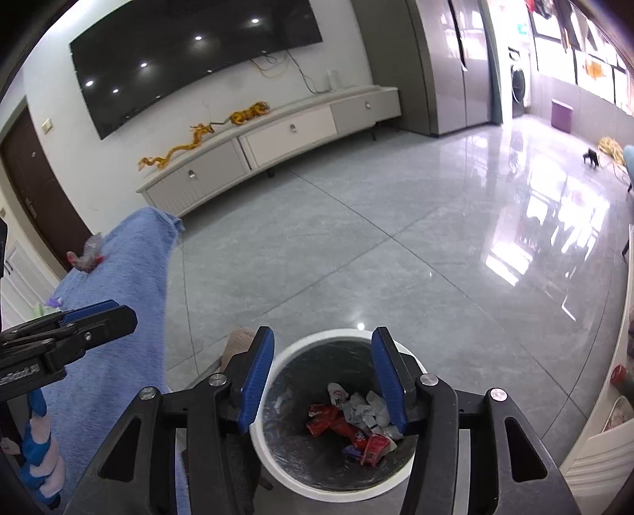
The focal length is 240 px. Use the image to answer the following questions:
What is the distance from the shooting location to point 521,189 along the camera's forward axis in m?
0.856

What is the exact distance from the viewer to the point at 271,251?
94.2 cm

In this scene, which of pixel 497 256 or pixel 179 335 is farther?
pixel 179 335

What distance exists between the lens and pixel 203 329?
0.751 m

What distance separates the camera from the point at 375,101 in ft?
4.380

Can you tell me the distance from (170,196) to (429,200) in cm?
130.1

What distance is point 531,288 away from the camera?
1.775ft

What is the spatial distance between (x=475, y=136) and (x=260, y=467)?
2075mm

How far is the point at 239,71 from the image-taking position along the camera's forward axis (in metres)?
1.080

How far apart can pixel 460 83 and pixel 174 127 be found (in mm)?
1946

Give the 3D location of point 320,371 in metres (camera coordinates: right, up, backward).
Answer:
(-0.004, -0.170, -0.384)

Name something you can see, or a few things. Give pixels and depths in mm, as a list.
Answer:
- floor (396,258): 759 mm
- bin (277,376): 329 mm

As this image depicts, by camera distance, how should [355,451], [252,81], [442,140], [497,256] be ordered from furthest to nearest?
1. [442,140]
2. [252,81]
3. [497,256]
4. [355,451]

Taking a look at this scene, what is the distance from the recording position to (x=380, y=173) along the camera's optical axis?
1.176m

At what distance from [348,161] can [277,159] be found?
41.8 cm

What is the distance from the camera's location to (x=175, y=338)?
2.468 ft

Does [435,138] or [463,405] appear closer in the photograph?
[463,405]

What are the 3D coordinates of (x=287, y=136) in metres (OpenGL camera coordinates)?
(-0.204, 0.772, -1.259)
